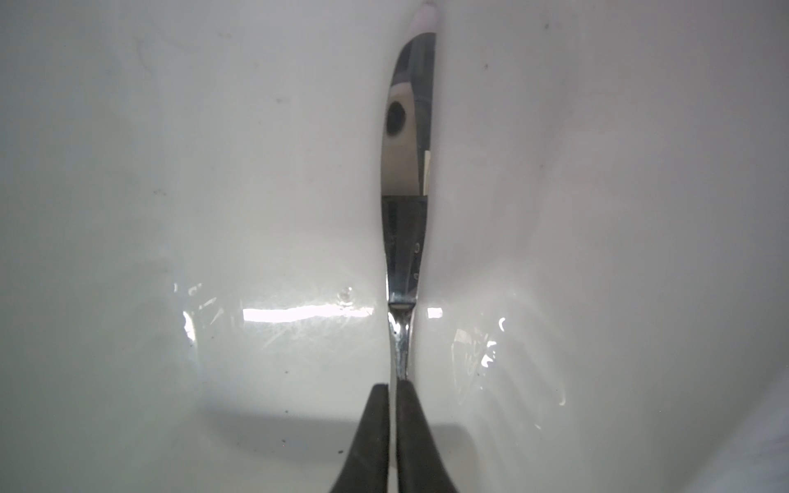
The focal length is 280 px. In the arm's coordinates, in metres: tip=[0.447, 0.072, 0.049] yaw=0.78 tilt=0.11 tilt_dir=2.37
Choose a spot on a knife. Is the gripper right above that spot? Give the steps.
Knife: at (406, 238)
Spot straight below the gripper: (387, 341)
Error right in the image ~ 0.008 m
Error up in the image ~ 0.046 m
Image right, in the arm's axes = (cos(yaw), sin(yaw)) = (cos(0.78), sin(0.78)) = (0.711, 0.703)
Image up, in the arm's axes = (-sin(yaw), cos(yaw)) = (-0.703, 0.711)
Move = error right * image right + error up * image up = 0.008 * (0.711, 0.703) + 0.046 * (-0.703, 0.711) = (-0.027, 0.038) m
Goal = tip + move = (0.447, 0.072) + (-0.027, 0.038) = (0.420, 0.110) m
Length of the move = sqrt((-0.027)**2 + 0.038**2) = 0.047 m
Lined up (within 0.02 m)? 0.047 >= 0.02, so no
